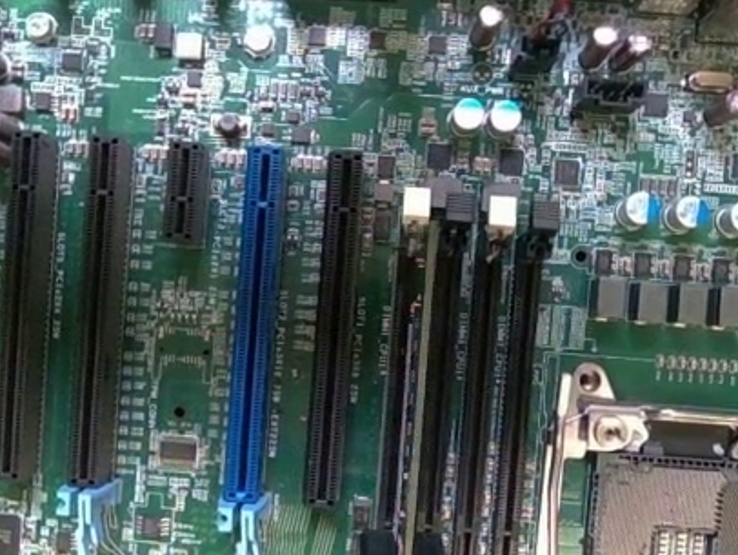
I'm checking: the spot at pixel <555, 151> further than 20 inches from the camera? No.
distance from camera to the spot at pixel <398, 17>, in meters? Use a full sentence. The spot at pixel <398, 17> is at a depth of 0.196 meters.
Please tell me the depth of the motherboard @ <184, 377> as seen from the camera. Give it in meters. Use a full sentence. Looking through the camera, the motherboard @ <184, 377> is about 0.188 meters away.
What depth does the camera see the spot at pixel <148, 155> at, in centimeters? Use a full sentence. The camera sees the spot at pixel <148, 155> at a depth of 19.2 centimeters.
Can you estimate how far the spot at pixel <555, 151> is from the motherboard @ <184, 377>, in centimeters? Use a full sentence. In the real scene, the motherboard @ <184, 377> and the spot at pixel <555, 151> are separated by 11.5 centimeters, point to point.
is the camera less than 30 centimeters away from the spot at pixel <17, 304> Yes.
